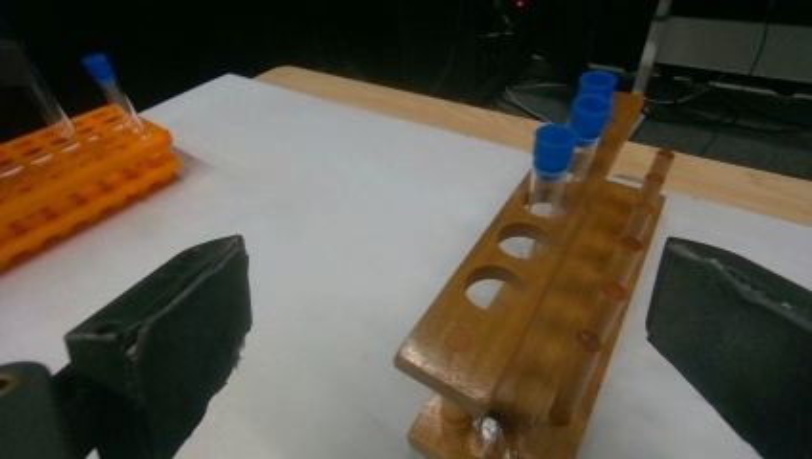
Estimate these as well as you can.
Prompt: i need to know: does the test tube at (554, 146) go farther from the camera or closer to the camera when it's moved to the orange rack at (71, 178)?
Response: farther

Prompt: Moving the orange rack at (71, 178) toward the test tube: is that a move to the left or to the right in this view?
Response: right

